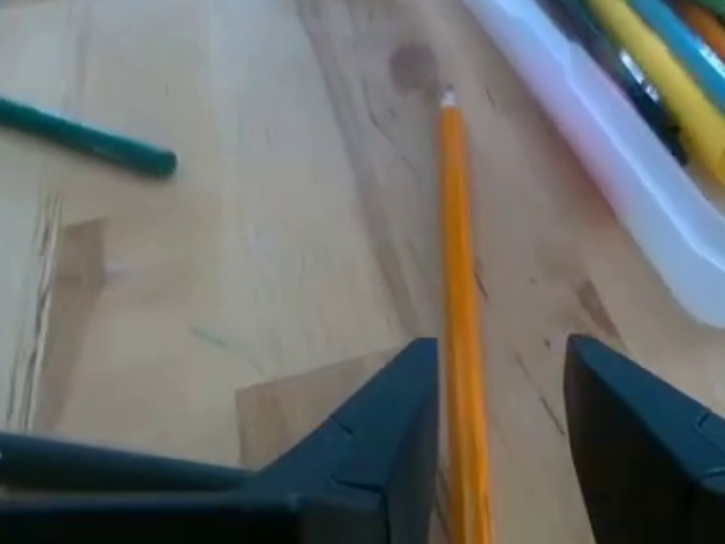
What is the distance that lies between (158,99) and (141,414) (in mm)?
112

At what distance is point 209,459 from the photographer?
0.135 m

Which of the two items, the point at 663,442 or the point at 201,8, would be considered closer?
the point at 663,442

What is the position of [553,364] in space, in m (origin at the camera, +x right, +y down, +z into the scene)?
(0.044, 0.021, 0.135)

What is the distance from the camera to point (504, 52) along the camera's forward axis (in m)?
0.198

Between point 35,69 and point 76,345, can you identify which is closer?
point 76,345

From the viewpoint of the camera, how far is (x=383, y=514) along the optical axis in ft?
0.191

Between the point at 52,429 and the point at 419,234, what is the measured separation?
97 mm

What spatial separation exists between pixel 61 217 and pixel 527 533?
0.150 metres

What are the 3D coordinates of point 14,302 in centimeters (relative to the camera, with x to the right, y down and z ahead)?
(-8.9, 0.8, 17.0)

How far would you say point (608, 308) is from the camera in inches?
5.52

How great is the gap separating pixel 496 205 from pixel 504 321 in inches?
1.47

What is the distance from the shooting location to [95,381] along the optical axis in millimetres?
153

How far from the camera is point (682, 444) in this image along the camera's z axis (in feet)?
0.201

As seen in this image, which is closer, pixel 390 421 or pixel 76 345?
pixel 390 421

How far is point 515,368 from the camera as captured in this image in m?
0.136

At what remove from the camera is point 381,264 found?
0.526 ft
